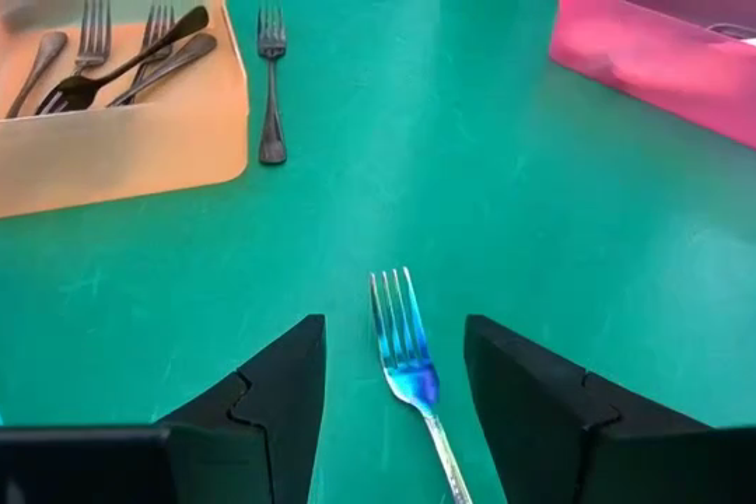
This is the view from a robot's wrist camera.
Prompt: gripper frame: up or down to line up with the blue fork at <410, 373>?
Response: Down.

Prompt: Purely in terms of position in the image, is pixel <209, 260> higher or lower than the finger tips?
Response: Higher.

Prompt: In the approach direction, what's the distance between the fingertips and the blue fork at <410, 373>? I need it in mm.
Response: Around 90 millimetres.

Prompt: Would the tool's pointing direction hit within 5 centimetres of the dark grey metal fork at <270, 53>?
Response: No.

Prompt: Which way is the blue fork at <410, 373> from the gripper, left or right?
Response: Right.

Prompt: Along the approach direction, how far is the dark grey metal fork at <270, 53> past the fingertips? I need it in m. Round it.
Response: Around 0.33 metres.

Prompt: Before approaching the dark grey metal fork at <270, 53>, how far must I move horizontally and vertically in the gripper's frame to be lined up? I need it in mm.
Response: 84 millimetres left; 87 millimetres up.

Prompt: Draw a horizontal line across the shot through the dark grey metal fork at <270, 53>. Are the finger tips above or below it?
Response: Below.

